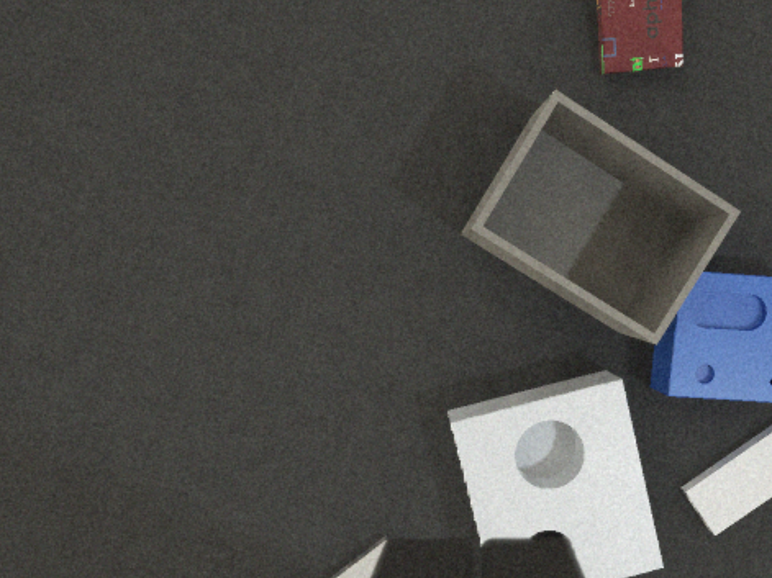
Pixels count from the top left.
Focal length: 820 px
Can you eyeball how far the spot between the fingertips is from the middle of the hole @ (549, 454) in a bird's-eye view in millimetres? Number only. 92
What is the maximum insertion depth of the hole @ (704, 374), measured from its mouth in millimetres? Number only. 4
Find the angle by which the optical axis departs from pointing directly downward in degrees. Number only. 2
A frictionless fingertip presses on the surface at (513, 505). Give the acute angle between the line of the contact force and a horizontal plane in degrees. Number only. 90
